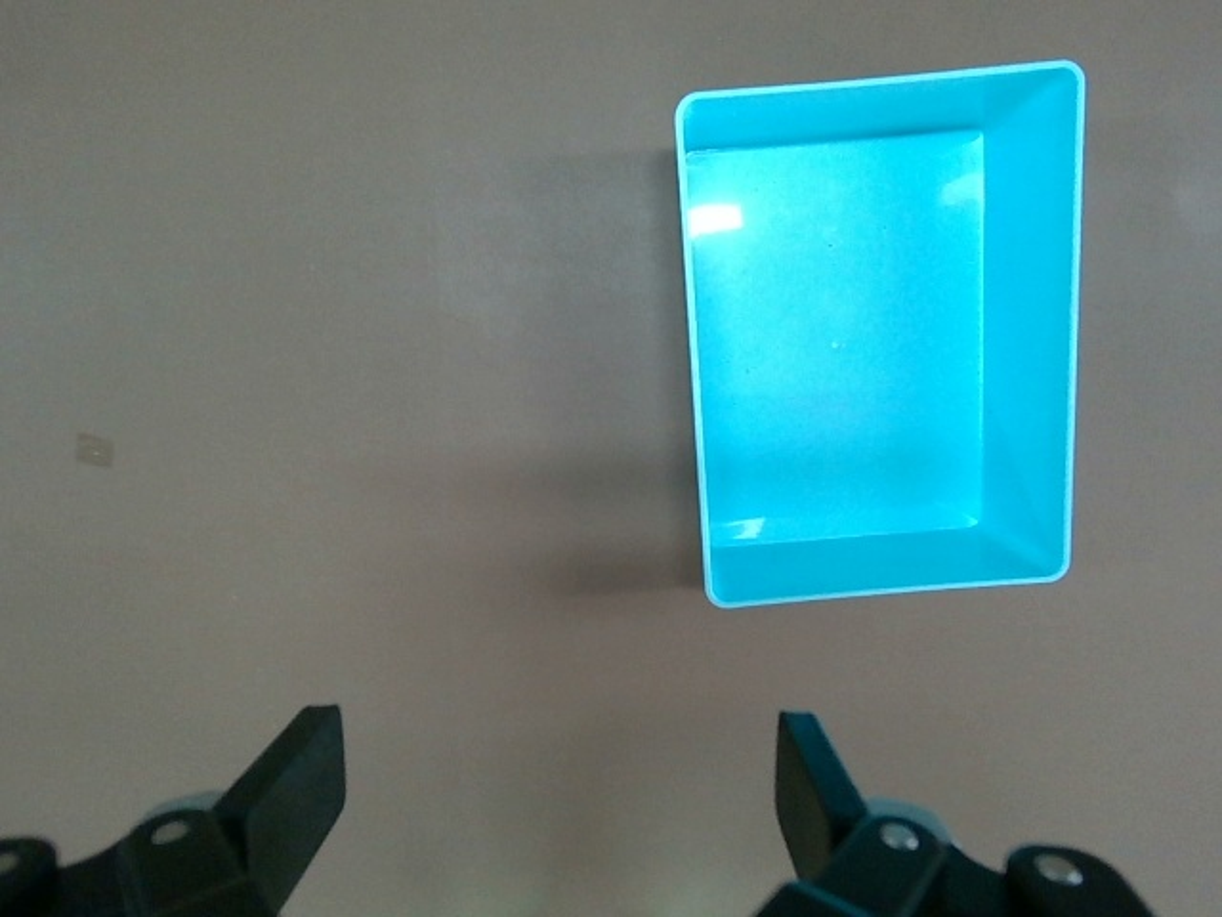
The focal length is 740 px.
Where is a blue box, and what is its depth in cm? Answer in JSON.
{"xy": [884, 228], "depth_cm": 53.6}
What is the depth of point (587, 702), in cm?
60.1
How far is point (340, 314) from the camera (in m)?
0.55
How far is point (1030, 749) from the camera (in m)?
0.61
